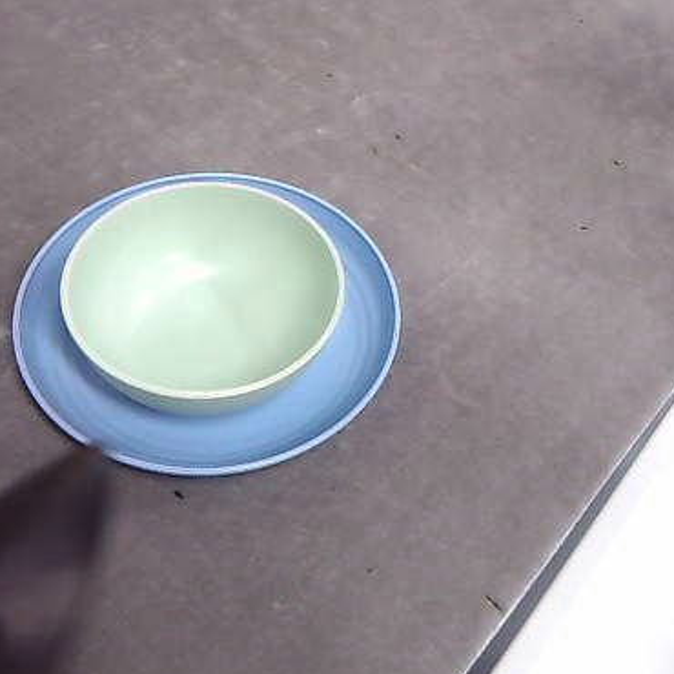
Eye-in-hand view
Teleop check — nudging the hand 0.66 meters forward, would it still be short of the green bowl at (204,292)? No.
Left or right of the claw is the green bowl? The answer is left.
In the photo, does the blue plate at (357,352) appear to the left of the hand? Yes.
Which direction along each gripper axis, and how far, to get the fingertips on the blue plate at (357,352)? Shift 0.029 meters left, 0.138 meters down and 0.308 meters forward.
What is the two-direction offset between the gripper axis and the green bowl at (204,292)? The sideways and vertical offset from the gripper's axis to the green bowl at (204,292) is 0.118 meters left and 0.112 meters down.
